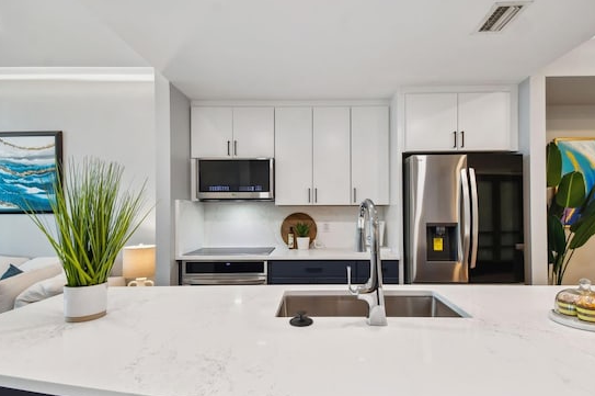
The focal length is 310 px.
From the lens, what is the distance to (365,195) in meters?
2.98

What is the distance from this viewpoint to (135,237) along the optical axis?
3.35 m

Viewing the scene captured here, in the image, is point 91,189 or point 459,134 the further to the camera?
point 459,134

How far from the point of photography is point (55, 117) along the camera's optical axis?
11.5 ft

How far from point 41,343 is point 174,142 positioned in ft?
6.62

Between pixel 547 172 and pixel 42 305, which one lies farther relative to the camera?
pixel 547 172

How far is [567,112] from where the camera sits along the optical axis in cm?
306

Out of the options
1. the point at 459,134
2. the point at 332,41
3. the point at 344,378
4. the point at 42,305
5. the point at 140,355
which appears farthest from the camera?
the point at 459,134

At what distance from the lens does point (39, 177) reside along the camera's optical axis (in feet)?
11.6

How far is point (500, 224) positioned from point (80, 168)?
404 centimetres

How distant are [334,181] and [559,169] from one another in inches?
77.3

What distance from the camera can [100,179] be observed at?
113 centimetres

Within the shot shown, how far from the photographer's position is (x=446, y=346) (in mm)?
849

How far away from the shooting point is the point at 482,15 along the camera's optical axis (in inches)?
65.4

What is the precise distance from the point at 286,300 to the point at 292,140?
1879 millimetres

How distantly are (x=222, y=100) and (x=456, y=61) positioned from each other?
2.03 metres

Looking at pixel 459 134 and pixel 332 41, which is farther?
pixel 459 134

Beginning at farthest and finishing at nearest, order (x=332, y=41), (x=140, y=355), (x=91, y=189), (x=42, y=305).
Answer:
(x=332, y=41) → (x=42, y=305) → (x=91, y=189) → (x=140, y=355)

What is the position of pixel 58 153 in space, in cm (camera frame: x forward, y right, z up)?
(348, -256, 48)

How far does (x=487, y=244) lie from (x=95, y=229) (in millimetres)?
2615

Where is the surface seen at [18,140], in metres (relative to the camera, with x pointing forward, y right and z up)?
(3.56, -3.05, 0.62)

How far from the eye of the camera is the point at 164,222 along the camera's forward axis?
2.64m

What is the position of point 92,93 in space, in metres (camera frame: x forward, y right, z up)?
(3.46, -2.19, 1.11)
